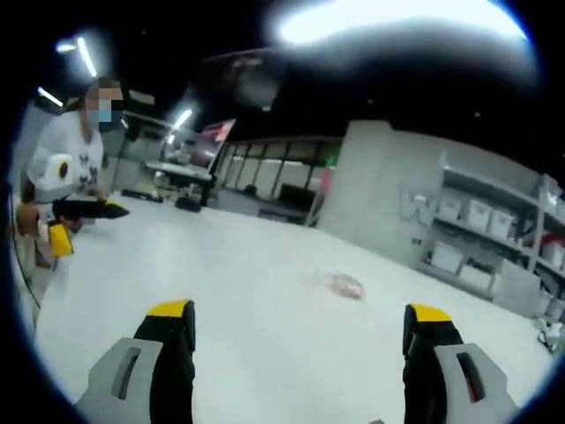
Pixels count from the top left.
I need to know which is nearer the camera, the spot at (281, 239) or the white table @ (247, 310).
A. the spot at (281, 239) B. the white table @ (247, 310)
B. the white table @ (247, 310)
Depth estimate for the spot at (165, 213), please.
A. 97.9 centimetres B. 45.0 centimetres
B. 45.0 centimetres
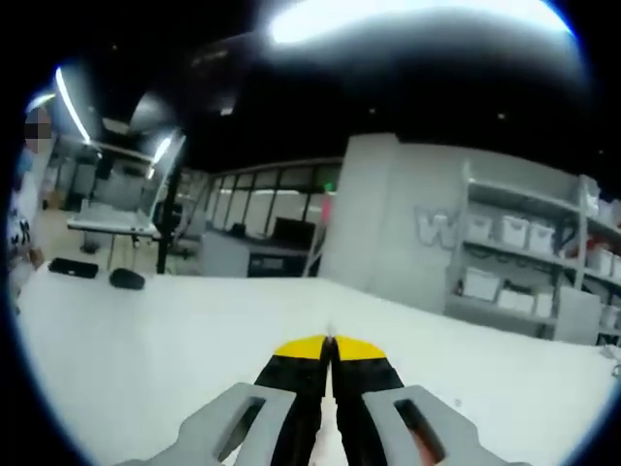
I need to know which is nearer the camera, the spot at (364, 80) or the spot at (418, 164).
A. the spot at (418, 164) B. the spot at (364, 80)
B. the spot at (364, 80)
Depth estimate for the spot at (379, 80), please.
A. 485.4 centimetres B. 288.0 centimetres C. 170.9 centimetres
C. 170.9 centimetres
